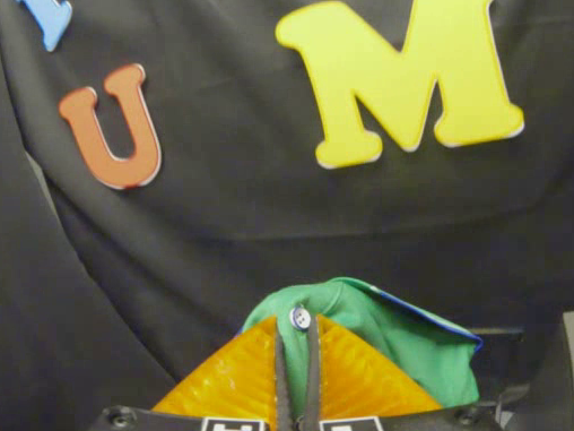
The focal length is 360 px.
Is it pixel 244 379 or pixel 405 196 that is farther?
pixel 405 196

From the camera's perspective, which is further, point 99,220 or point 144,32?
point 99,220

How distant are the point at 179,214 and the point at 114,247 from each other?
0.281 metres

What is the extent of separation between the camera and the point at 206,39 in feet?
1.832

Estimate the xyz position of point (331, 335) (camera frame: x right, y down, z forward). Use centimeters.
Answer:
(1.6, 5.2, 13.0)

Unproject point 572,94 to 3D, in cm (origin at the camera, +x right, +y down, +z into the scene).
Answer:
(47.3, -21.2, 42.9)

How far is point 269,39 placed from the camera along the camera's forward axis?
52.9 centimetres

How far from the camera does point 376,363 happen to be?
0.109m

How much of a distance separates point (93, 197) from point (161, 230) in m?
0.207

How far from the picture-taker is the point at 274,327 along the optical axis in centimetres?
13.5

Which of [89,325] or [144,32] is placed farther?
[89,325]

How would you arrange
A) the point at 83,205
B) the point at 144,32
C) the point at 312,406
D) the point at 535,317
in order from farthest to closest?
1. the point at 83,205
2. the point at 535,317
3. the point at 144,32
4. the point at 312,406

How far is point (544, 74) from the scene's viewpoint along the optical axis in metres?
0.429

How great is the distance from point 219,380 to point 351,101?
53.8 centimetres

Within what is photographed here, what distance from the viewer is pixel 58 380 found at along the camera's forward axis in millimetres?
766

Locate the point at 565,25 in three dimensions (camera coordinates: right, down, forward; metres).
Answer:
(0.447, -0.329, 0.368)

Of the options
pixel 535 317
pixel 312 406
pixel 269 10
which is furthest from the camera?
pixel 535 317

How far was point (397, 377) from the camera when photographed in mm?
100

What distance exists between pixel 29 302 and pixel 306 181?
79.3 centimetres

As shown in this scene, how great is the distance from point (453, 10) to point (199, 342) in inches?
44.23

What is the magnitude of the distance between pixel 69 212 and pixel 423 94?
946 mm

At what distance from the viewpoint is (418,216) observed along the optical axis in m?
0.634

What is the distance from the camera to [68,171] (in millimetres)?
805
